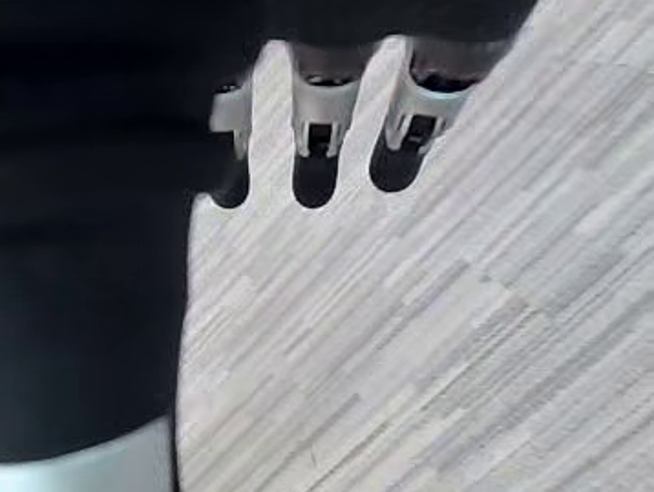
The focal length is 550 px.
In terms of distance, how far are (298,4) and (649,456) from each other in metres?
0.827

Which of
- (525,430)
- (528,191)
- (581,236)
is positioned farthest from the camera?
(528,191)

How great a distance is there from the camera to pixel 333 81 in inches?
4.76

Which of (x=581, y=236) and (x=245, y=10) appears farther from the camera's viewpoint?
(x=581, y=236)

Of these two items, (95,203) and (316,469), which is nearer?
(95,203)

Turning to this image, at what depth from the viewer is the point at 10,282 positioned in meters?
0.041

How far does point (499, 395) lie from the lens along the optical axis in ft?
3.015

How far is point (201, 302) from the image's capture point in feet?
6.573

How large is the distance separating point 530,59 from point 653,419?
1.008 metres

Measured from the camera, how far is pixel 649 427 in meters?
0.753

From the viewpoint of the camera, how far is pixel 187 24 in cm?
4.8

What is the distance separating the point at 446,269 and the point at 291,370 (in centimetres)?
43.9

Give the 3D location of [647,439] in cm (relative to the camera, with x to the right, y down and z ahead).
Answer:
(39.8, 24.7, 74.3)

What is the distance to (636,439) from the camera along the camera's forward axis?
75.1cm

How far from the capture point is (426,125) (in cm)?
13.1

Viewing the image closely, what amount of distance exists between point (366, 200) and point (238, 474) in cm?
83.1

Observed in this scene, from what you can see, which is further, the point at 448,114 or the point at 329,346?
the point at 329,346

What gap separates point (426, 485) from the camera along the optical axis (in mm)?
887

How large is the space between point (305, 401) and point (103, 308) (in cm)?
123.5

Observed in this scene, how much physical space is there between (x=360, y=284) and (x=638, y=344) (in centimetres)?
64.9

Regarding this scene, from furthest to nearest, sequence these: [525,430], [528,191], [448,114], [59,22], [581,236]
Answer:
[528,191] → [581,236] → [525,430] → [448,114] → [59,22]

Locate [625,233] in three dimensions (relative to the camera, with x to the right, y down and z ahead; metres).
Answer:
(0.463, -0.013, 0.979)

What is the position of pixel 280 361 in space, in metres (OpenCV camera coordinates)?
(-0.119, 0.297, 1.403)
